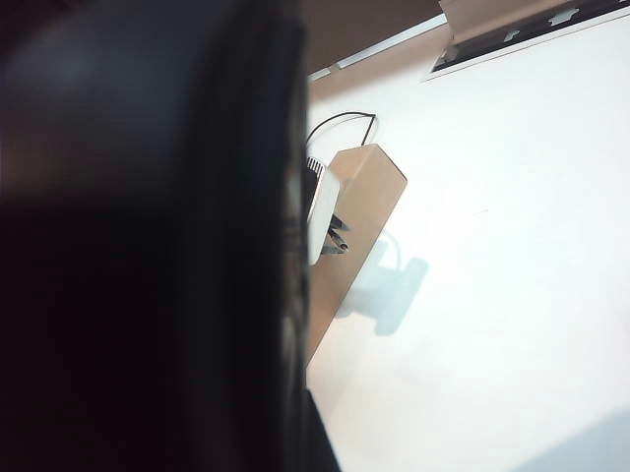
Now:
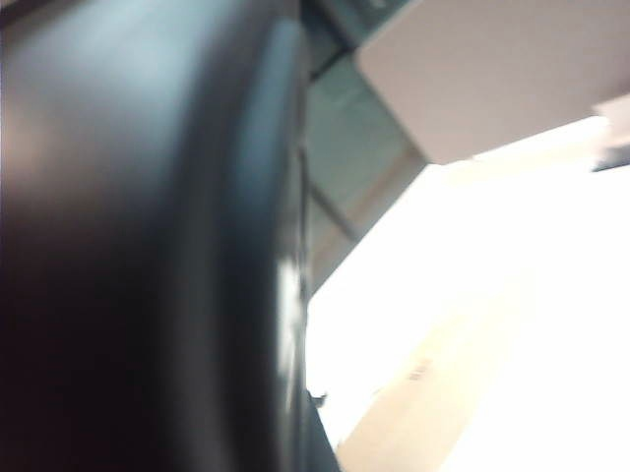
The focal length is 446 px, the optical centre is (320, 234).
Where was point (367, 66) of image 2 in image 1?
out of view
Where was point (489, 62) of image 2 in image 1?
out of view
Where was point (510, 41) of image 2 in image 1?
out of view
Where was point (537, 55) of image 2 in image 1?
out of view
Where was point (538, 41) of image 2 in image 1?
out of view
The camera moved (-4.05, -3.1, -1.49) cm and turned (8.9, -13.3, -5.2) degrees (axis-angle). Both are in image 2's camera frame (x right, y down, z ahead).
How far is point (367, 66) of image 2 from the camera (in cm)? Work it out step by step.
In image 1: out of view, so can't triangulate
Depth ≈ 92.1 cm
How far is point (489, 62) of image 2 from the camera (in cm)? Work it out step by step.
In image 1: out of view, so can't triangulate
Depth ≈ 73.8 cm
